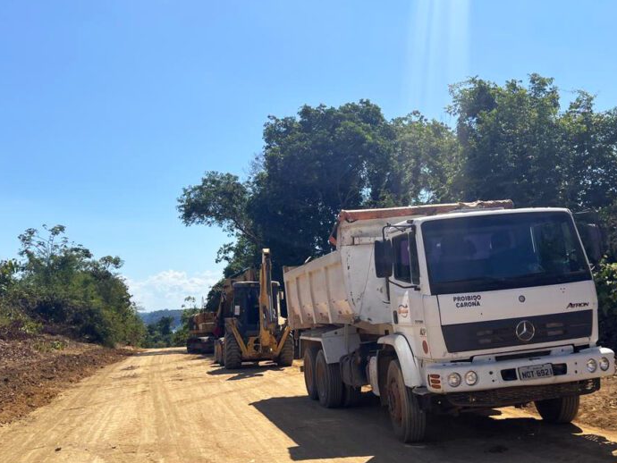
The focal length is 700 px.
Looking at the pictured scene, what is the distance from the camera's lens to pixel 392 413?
8.94m

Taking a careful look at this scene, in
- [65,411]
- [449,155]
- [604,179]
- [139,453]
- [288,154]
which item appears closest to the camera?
[139,453]

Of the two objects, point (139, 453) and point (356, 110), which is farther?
point (356, 110)

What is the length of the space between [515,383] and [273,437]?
382cm

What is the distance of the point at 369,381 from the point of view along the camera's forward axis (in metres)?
10.2

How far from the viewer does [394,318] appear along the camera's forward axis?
8.87m

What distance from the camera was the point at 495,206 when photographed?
32.5 ft

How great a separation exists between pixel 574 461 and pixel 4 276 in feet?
80.1

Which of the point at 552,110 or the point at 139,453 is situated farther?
the point at 552,110

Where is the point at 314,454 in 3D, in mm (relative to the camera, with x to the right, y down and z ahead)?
(72, 2713, 8456)

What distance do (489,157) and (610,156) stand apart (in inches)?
129

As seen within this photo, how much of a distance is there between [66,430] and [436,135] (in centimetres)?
2356

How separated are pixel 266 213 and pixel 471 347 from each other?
2913 centimetres

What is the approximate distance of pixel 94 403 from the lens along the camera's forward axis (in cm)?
1541

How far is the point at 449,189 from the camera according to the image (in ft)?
69.3

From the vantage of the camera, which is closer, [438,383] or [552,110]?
[438,383]

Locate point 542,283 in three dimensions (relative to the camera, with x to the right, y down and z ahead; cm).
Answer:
(263, 59, 776)

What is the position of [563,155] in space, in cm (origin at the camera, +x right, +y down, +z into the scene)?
(699, -207, 1898)

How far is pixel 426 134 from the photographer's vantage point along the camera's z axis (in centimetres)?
3271

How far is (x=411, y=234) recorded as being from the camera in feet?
26.8

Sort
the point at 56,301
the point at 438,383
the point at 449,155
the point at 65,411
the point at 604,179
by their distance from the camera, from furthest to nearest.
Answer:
1. the point at 56,301
2. the point at 449,155
3. the point at 604,179
4. the point at 65,411
5. the point at 438,383

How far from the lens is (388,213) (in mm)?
10767

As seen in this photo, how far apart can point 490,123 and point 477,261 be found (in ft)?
41.5
